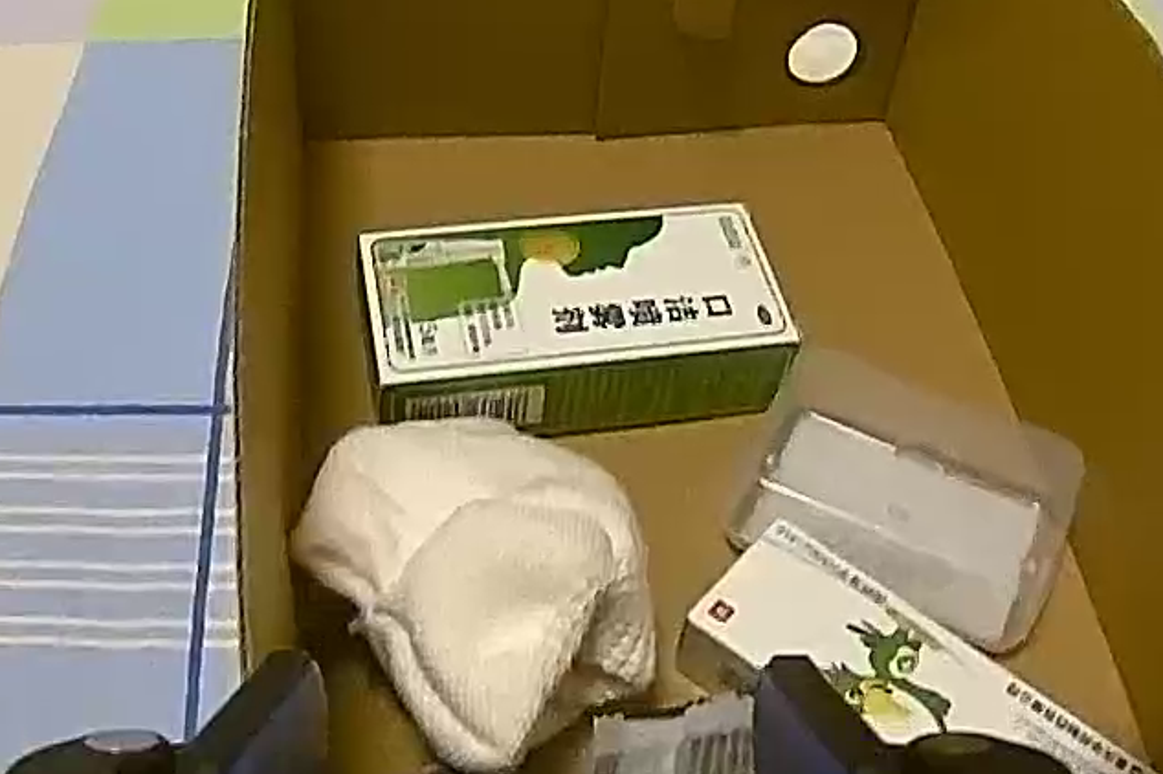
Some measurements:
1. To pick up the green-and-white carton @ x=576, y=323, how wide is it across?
Approximately 2.4 in.
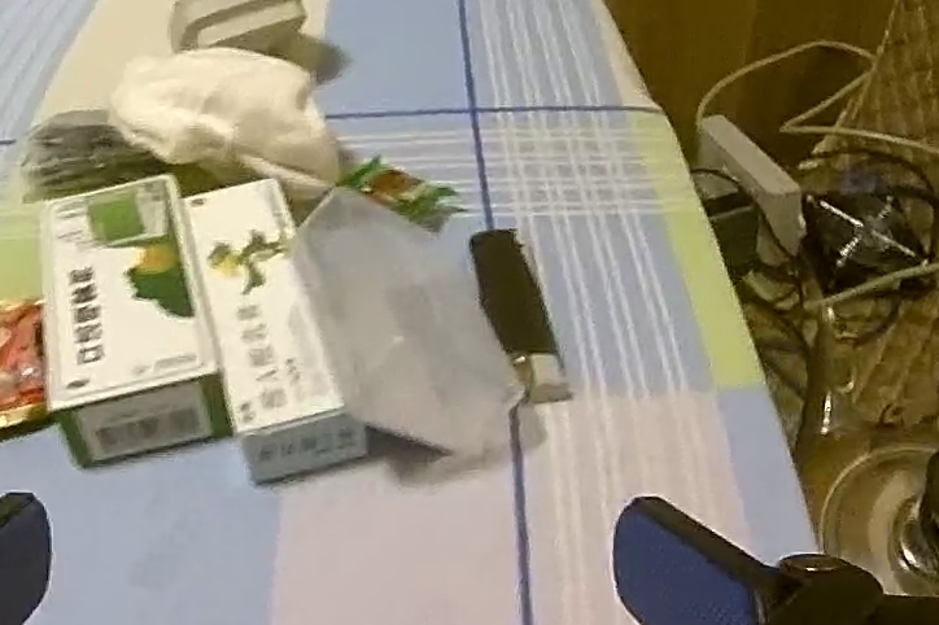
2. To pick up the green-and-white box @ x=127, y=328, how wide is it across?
Approximately 2.2 in.
